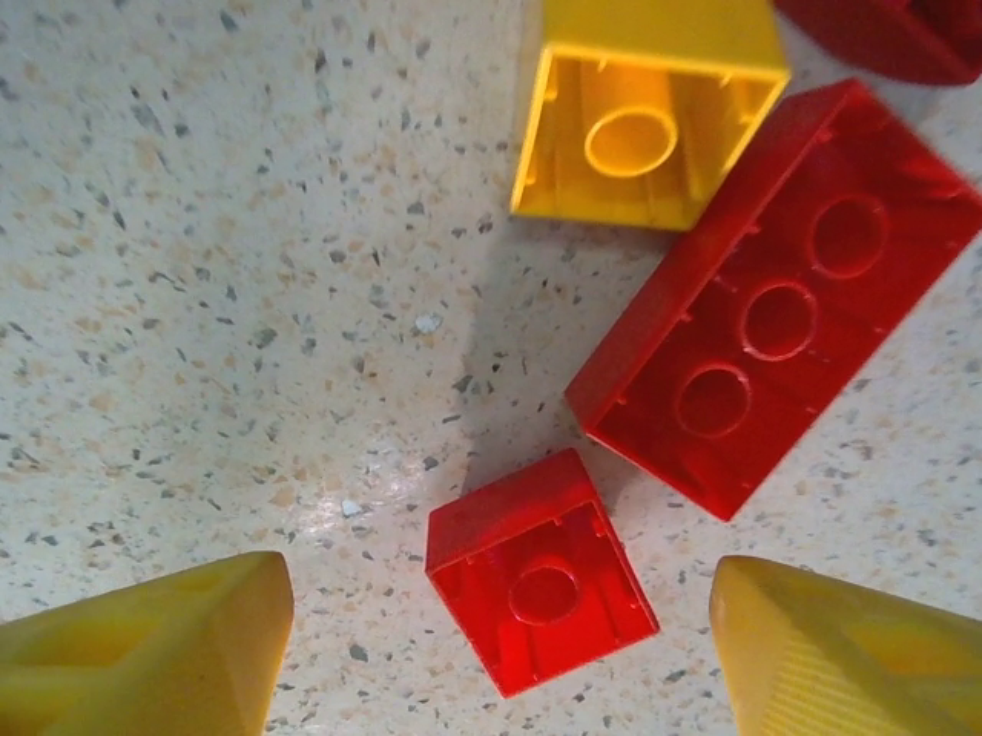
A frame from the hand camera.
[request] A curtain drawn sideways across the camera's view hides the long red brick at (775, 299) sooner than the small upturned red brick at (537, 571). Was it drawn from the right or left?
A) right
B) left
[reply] A
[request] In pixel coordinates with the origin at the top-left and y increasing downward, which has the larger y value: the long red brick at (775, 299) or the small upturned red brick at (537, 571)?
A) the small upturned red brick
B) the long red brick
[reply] A
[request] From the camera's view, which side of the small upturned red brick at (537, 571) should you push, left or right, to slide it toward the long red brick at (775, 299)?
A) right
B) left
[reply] B
